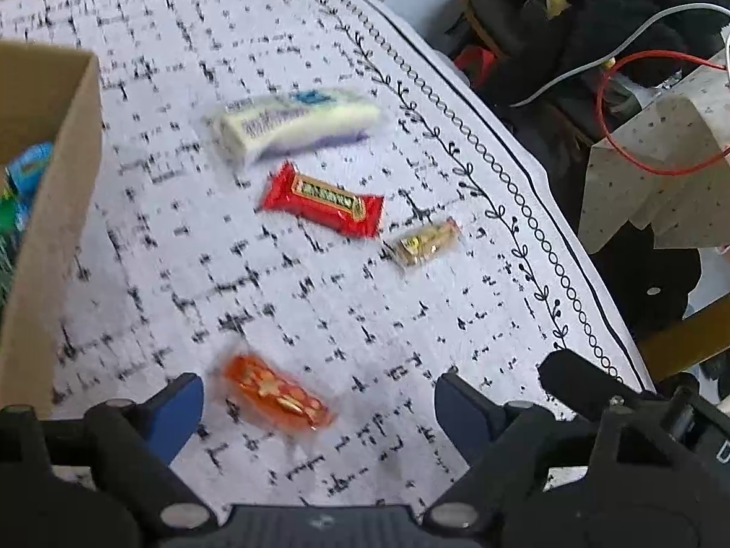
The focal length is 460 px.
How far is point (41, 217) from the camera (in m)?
0.145
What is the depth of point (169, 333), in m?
0.226
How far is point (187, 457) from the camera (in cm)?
20.0
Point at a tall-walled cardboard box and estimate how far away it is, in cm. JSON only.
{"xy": [59, 203], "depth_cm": 16.9}
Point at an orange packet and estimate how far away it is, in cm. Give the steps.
Position in the image: (277, 394)
Edge pixels: (226, 363), (319, 427)
Size in the image = √((319 - 226)² + (427 - 363)²) = 113 px
True size ≈ 5.4 cm
Depth = focal length · true size / size in the image = 460 · 5.4 / 113 = 22.0 cm
